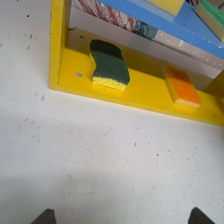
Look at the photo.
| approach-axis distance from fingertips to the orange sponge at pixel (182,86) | 297 mm |
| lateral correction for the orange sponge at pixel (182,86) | right |
